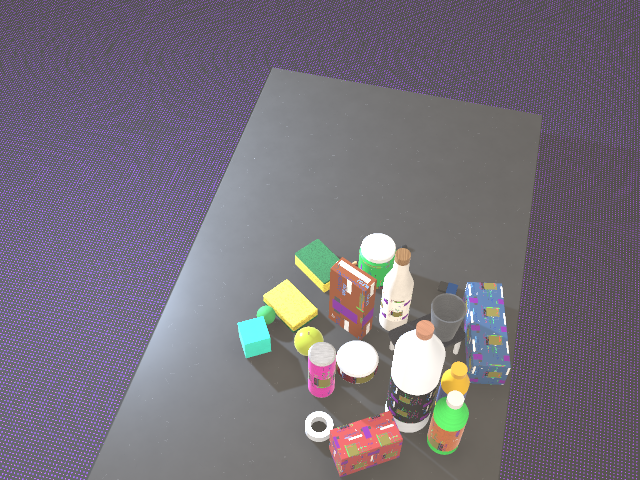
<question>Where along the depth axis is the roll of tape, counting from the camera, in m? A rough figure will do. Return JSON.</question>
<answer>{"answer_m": 1.5}</answer>
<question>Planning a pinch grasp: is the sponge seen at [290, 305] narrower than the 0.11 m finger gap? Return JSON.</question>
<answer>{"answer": true}</answer>
